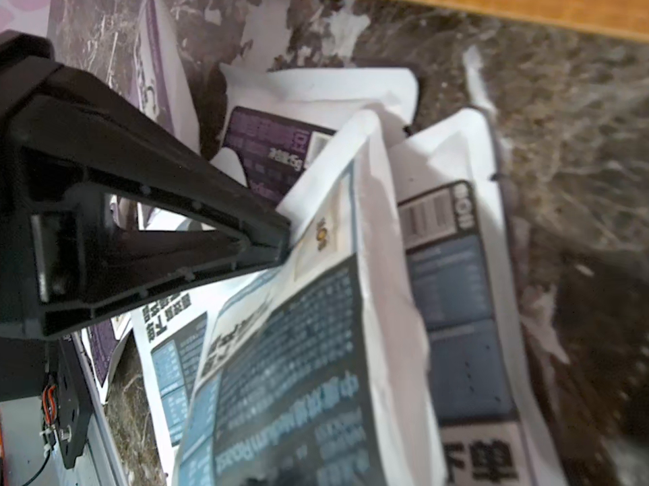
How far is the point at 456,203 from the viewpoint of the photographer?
0.382 ft

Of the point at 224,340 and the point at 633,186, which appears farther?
the point at 224,340

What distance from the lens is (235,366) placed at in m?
0.12

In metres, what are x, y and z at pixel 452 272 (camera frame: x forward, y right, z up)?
(0.115, 0.032, -0.007)

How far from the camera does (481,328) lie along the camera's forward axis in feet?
0.36

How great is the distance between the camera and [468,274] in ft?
0.37

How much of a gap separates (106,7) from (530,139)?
367 millimetres

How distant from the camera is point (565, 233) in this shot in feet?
0.33

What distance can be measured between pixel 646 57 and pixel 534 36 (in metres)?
0.03

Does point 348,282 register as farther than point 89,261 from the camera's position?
No

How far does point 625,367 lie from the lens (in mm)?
90

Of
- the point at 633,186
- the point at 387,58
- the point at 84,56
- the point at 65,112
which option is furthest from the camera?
the point at 84,56

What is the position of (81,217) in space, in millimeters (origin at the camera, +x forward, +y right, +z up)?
(120, -65, 6)

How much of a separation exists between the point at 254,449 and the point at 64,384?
357mm

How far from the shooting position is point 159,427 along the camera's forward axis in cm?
21.1

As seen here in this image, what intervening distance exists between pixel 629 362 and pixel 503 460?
0.111ft

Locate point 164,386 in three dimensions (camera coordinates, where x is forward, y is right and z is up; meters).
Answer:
(0.205, -0.073, -0.061)

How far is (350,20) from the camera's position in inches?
5.95

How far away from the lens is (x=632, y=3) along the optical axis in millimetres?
71

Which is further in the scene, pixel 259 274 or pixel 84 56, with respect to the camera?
pixel 84 56

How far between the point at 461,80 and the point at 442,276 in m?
0.05

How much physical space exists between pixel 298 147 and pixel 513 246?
82mm

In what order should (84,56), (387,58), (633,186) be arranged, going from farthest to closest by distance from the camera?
(84,56), (387,58), (633,186)
